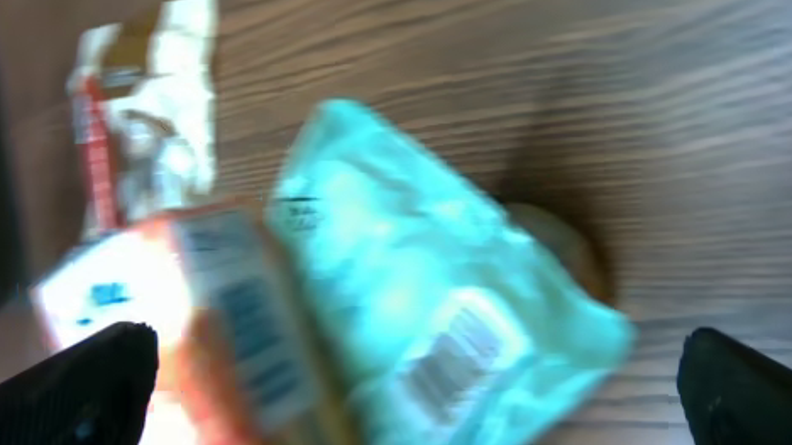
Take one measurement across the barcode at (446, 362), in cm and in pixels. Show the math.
Real size ≈ 1.2 cm
Edges: (430, 348), (477, 388)
Apparent size = √((477 - 430)² + (388 - 348)²) = 62 px
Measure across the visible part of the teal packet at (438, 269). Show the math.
Real size ≈ 5.0 cm
Edges: (342, 377), (497, 205)
Apparent size = √((497 - 342)² + (377 - 205)²) = 232 px
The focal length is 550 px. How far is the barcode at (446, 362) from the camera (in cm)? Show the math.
Distance = focal length × real size / apparent size = 550 × 1.2 / 62 = 10.6 cm
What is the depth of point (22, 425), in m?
0.066
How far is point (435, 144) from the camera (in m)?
0.228
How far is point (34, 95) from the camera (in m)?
0.495
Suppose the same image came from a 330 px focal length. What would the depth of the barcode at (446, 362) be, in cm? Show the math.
Distance = focal length × real size / apparent size = 330 × 1.2 / 62 = 6.4 cm
